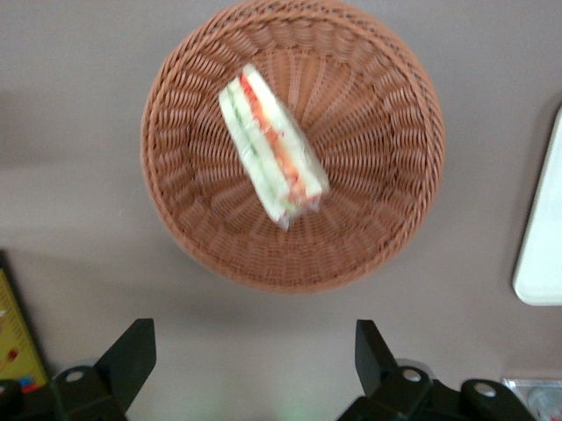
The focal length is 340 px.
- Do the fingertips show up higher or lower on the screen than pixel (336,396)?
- Higher
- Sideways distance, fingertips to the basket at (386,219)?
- Right 12.6 centimetres
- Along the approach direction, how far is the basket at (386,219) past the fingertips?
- 21.2 centimetres
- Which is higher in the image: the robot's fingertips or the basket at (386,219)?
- The basket at (386,219)
